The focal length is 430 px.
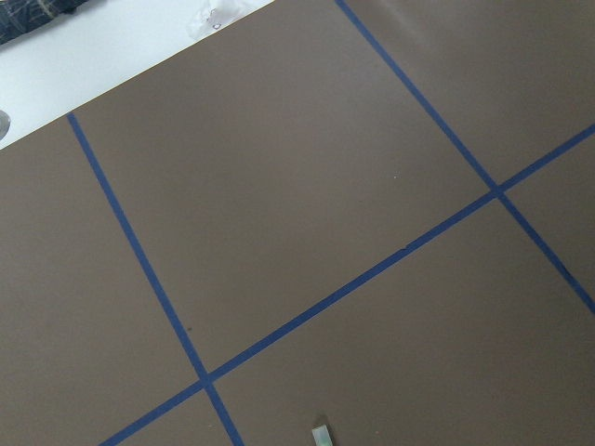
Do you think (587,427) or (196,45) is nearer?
(587,427)

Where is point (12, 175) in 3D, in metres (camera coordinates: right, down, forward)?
(-0.370, -0.065, 0.559)

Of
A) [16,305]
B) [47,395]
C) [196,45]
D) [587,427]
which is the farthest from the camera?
[196,45]

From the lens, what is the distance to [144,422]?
0.465 meters

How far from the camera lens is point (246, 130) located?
561 mm

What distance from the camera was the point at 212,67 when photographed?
59.1cm

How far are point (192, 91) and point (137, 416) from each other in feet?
1.332

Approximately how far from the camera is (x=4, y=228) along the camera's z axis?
53.8cm

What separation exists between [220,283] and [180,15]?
507 millimetres

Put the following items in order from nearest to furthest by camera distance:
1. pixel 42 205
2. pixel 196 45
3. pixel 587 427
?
pixel 587 427 → pixel 42 205 → pixel 196 45

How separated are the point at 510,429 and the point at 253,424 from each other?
26.9 centimetres

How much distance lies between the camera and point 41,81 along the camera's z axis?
28.42 inches

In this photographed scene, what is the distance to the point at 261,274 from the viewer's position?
506 millimetres

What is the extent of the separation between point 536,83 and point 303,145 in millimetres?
315

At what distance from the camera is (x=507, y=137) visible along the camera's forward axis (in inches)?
21.26

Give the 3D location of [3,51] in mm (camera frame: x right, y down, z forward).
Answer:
(-511, -301, 743)

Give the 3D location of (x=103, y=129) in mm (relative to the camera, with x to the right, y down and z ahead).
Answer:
(-257, -126, 572)

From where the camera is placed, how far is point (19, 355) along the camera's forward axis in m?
0.492

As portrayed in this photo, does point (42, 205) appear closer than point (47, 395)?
No

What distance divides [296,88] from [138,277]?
0.313 metres

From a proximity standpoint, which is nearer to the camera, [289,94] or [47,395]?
[47,395]

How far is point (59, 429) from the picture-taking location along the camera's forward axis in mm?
467

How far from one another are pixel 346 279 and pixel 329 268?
0.023 m
